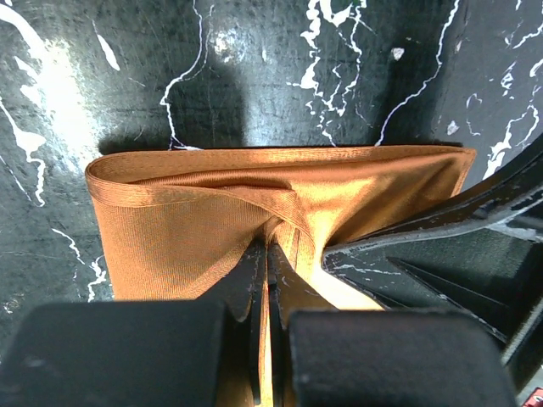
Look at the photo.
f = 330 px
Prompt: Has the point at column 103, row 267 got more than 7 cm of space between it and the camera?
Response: Yes.

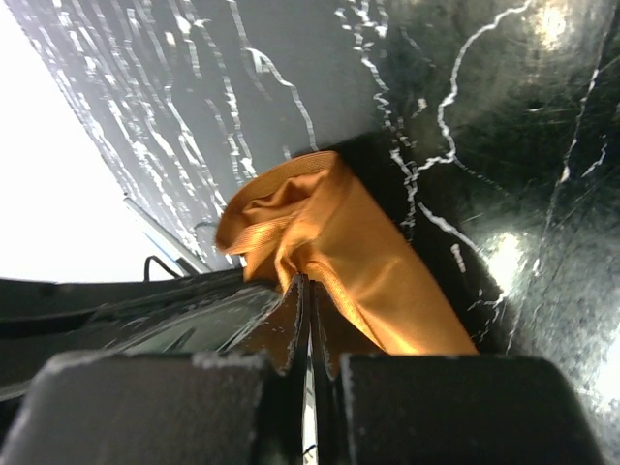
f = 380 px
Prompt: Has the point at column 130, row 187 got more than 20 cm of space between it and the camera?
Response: Yes.

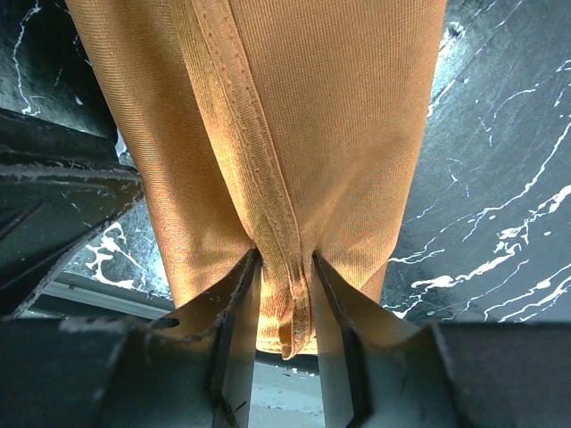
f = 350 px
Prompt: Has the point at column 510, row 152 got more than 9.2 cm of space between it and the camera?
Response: Yes.

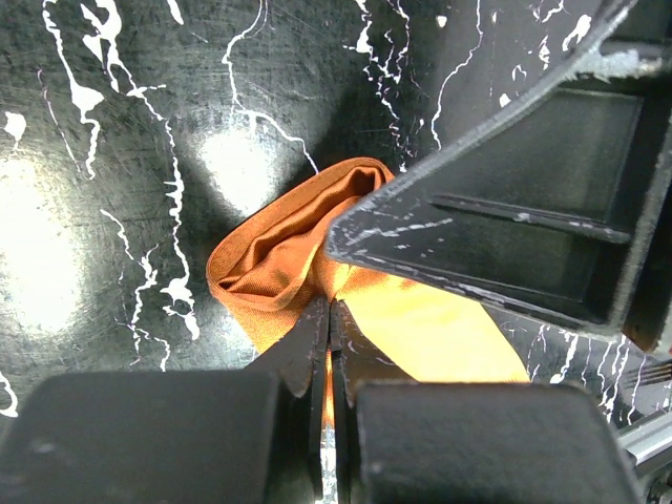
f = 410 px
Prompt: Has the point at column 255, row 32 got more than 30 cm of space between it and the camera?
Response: No.

